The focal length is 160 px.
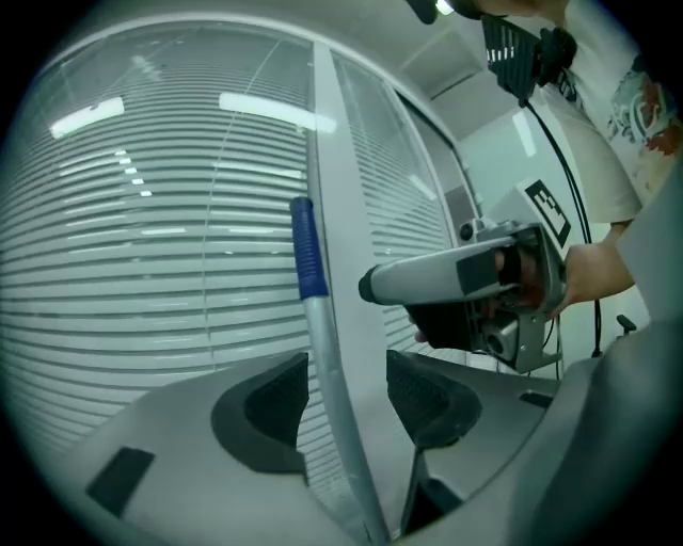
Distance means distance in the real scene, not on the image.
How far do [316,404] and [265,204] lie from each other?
30.3 centimetres

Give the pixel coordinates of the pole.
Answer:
[323, 363]

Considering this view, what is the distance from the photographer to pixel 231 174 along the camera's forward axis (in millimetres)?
188

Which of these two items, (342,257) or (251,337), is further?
(342,257)

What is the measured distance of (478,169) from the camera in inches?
40.23

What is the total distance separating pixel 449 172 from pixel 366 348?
1669mm

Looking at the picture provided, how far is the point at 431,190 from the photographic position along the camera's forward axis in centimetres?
51.3

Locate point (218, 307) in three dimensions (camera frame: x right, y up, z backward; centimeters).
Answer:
(-14.9, -4.2, -16.0)

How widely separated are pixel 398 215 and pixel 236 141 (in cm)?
36.4

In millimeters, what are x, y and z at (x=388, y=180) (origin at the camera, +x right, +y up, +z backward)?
(115, 237, -375)

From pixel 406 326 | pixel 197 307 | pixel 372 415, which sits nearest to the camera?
pixel 197 307

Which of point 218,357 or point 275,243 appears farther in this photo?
point 275,243

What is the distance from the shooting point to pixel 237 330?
0.548 ft

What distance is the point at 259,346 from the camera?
0.579 ft

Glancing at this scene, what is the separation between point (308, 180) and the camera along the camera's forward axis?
0.255 meters

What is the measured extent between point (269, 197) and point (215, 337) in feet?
0.663

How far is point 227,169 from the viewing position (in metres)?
0.185

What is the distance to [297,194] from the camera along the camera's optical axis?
23.9cm
